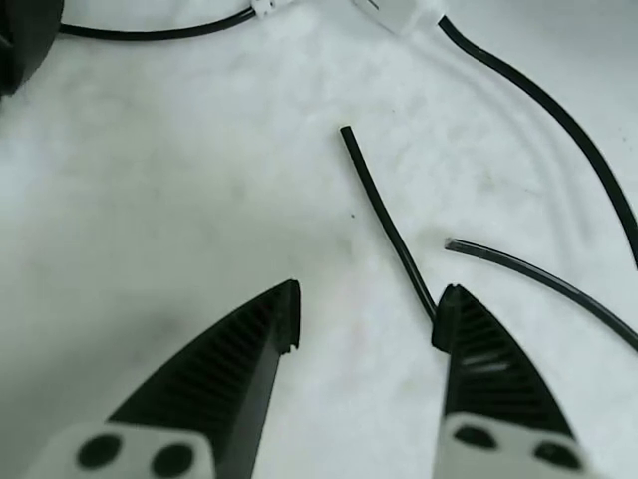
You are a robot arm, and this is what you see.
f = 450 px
Question: Compute the depth of the surface at (119, 260) in camera coordinates.
[A] 24 centimetres [B] 10 centimetres [C] 16 centimetres
Answer: C

Question: In this image, is the surface at (76, 357) over 20 centimetres away from the camera?
[A] No [B] Yes
Answer: A

Question: I'd like to know the distance between the surface at (119, 260) and the surface at (76, 357).
[A] 2 centimetres [B] 3 centimetres
Answer: B

Question: How much is the distance from the surface at (512, 248) to the surface at (443, 208)?
[A] 3 centimetres [B] 1 centimetre [C] 6 centimetres [D] 2 centimetres
Answer: A

Question: i need the depth for the surface at (512, 248)
[A] 19 centimetres [B] 9 centimetres
Answer: A

Question: Next, the distance between the surface at (375, 116) and the surface at (442, 200).
[A] 2 centimetres [B] 1 centimetre [C] 4 centimetres
Answer: C

